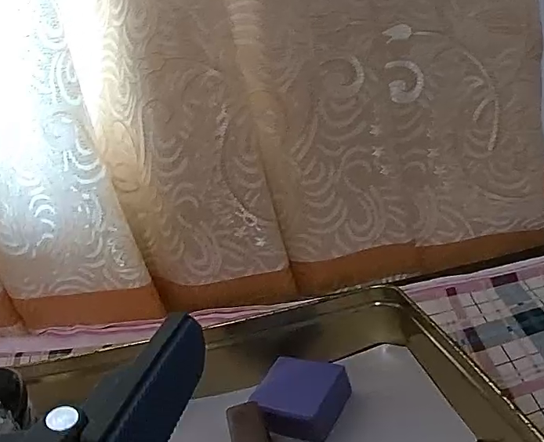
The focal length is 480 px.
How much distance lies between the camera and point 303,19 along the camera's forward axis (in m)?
0.28

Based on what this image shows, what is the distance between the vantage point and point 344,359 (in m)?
0.27

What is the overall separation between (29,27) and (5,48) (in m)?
0.02

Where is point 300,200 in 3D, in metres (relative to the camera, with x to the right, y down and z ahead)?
(0.020, -0.014, 0.336)

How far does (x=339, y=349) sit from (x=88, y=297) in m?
0.21

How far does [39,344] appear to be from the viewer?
0.35 meters

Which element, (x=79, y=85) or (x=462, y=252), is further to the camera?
(x=462, y=252)

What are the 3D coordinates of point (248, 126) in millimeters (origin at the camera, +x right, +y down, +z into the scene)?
(-17, -61, 313)

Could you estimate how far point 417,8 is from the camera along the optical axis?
0.906 feet

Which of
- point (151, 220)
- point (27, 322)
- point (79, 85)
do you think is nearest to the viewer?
point (79, 85)

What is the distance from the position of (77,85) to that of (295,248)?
0.20 meters

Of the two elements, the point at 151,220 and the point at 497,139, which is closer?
the point at 497,139

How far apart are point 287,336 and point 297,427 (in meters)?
0.06

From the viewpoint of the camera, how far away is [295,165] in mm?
324

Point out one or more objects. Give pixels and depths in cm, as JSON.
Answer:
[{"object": "gold-rimmed metal tray", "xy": [528, 438], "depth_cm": 14.5}]

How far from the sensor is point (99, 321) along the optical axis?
1.222 feet

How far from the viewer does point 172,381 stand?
9.9 cm

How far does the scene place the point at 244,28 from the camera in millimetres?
285
